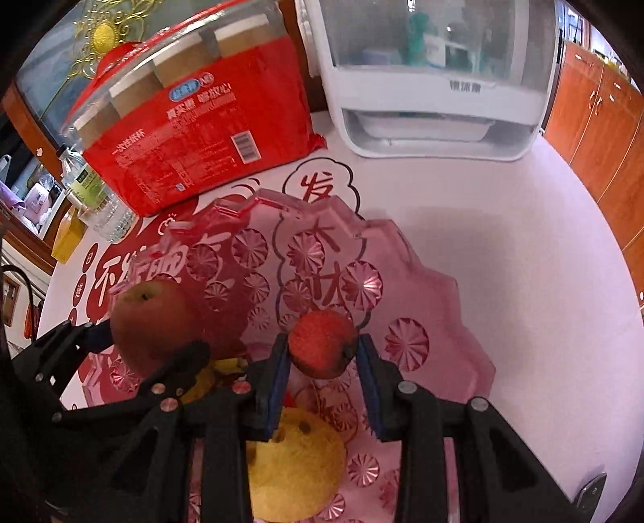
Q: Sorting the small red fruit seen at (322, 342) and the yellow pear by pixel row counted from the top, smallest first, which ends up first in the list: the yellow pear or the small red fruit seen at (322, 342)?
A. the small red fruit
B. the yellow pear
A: A
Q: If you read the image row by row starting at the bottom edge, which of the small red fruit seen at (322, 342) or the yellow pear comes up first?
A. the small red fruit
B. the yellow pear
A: B
